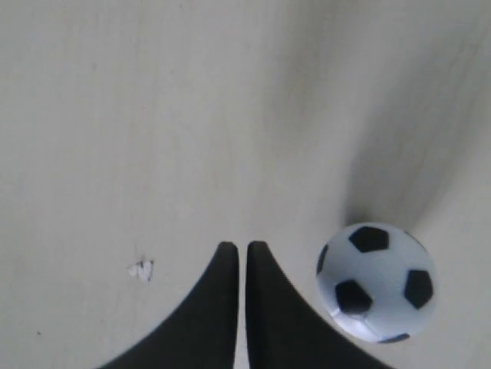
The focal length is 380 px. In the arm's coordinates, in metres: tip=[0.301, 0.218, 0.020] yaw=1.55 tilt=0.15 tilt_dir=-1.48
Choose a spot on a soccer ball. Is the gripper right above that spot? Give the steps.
Soccer ball: at (376, 272)
Where the gripper would land: (250, 234)
Error right in the image ≈ 0.037 m
Error up in the image ≈ 0.012 m (as if seen from straight overhead; perspective puts the point's pixel below the landing spot)
Image right, in the arm's axes = (cos(yaw), sin(yaw)) = (cos(1.55), sin(1.55)) = (0.021, 1.000)
Image up, in the arm's axes = (-sin(yaw), cos(yaw)) = (-1.000, 0.021)
Move = error right × image right + error up × image up = 0.037 × (0.021, 1.000) + 0.012 × (-1.000, 0.021) = (-0.011, 0.037) m
Goal = tip + move = (0.301, 0.218) + (-0.011, 0.037) = (0.290, 0.255) m
Length of the move = √((-0.011)² + 0.037²) = 0.039 m
Lined up (within 0.02 m)? 0.039 ≥ 0.02, so no
